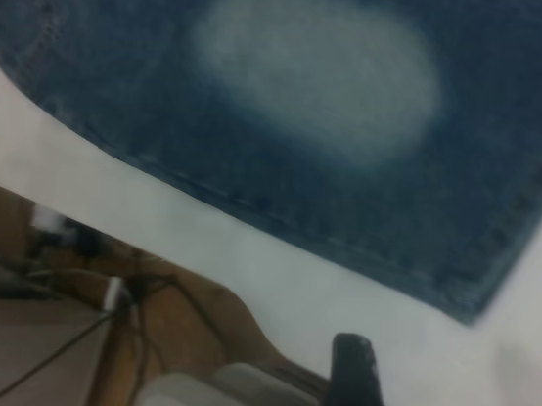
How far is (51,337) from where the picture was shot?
4.085 feet

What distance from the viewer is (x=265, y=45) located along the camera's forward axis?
0.424 meters

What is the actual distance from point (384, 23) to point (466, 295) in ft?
0.595

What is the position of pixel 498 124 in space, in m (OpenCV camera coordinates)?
(0.132, -0.046, 0.348)

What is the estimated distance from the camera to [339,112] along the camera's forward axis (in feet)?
1.290

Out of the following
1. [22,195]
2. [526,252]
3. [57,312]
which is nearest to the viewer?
[526,252]

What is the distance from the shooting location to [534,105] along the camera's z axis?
13.41 inches

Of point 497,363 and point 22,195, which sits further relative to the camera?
point 22,195

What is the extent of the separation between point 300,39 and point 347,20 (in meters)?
0.034

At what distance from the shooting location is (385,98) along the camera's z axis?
38.1 centimetres

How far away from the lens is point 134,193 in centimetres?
45.0

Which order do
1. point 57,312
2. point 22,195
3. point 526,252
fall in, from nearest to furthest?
point 526,252
point 22,195
point 57,312

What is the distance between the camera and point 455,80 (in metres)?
0.364

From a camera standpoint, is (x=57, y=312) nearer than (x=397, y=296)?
No

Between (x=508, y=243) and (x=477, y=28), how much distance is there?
13.2cm

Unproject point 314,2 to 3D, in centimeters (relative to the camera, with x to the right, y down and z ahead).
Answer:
(3.0, -13.8, 41.4)

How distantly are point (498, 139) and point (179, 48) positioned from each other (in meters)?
0.239

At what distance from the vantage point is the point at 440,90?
36.7 centimetres

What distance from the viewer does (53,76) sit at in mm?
491

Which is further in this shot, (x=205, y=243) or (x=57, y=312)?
(x=57, y=312)

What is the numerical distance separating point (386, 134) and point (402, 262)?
0.082 meters

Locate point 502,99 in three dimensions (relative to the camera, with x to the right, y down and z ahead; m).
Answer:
(0.135, -0.061, 0.350)

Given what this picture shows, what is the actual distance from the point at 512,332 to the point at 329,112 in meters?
0.176
